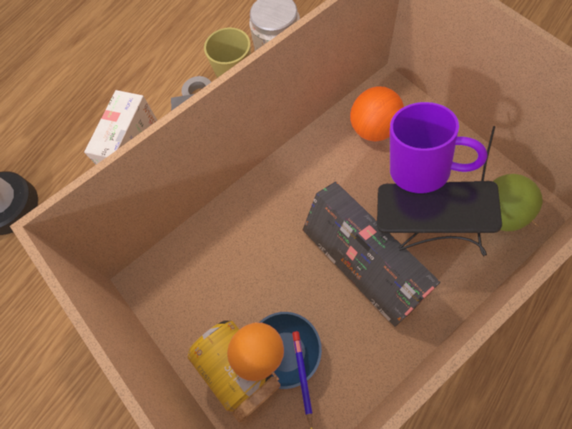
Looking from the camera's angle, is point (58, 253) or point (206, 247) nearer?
point (58, 253)

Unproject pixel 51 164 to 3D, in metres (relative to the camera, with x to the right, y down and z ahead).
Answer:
(-0.396, -0.084, 0.776)

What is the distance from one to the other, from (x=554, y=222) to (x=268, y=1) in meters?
0.55

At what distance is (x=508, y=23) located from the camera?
555 millimetres

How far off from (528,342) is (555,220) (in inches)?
7.33

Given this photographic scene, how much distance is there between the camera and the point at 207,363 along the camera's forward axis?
52.8cm

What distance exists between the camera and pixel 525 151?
674 millimetres

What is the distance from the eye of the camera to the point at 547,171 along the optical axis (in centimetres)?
66.4

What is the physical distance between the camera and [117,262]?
666 millimetres

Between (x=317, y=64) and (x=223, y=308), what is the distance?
371mm

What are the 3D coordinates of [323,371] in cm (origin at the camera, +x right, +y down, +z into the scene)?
(5.0, 20.9, 61.2)

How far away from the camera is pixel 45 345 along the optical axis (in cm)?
65.7

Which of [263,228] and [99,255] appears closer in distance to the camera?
[99,255]

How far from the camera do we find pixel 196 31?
0.87 meters

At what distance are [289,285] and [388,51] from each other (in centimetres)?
42.6

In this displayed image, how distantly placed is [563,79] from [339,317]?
16.02 inches

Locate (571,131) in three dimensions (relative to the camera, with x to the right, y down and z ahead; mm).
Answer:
(364, -105, 584)

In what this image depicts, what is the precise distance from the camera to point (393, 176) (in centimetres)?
59.0

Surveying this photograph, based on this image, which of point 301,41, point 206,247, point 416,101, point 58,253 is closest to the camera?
point 58,253

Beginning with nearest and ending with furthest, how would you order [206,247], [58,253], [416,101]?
[58,253]
[206,247]
[416,101]

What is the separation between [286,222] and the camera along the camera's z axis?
27.54 inches

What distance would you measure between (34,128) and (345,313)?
0.62m
